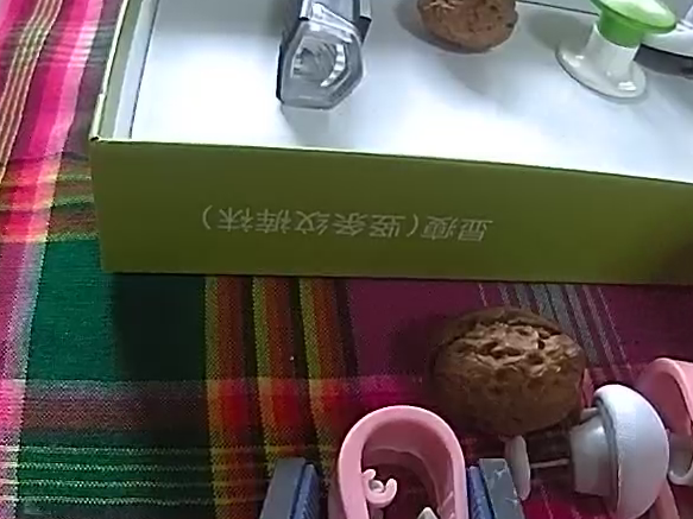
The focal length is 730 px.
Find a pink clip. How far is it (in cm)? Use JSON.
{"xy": [402, 500], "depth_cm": 12.3}
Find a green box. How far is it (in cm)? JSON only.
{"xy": [509, 221], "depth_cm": 15.2}
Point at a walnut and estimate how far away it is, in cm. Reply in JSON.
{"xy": [509, 369], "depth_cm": 12.9}
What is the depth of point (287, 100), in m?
0.194
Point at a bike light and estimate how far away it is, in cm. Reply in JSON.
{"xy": [319, 25], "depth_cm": 17.7}
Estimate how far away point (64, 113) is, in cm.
17.9
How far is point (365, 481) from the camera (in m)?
0.117
